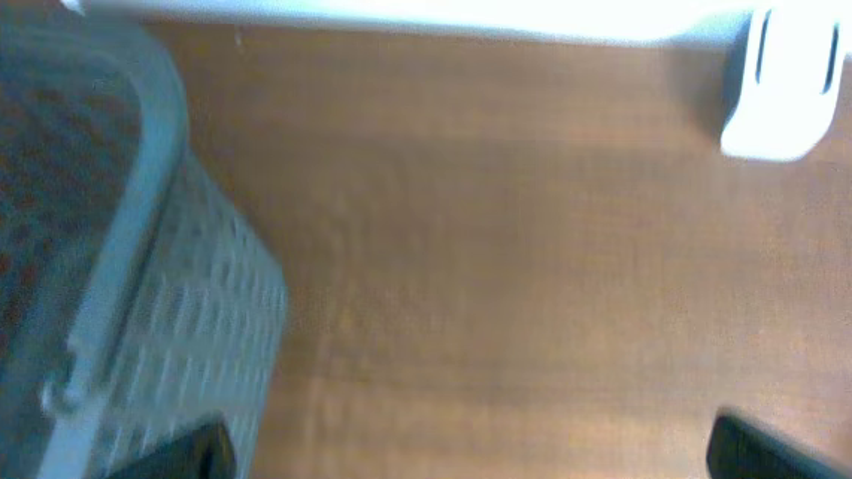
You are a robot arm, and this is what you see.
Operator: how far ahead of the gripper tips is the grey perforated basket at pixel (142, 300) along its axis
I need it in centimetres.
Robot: Close to 13.2 centimetres.
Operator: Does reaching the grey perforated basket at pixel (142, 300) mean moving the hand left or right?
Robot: From what I can see, left.
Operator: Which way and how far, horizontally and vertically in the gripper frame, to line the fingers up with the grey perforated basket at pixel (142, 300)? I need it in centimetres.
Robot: Move the gripper 16.1 centimetres to the left and 4.4 centimetres down.
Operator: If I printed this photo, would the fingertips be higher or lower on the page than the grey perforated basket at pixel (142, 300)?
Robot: In the photo, the fingertips appear lower than the grey perforated basket at pixel (142, 300).
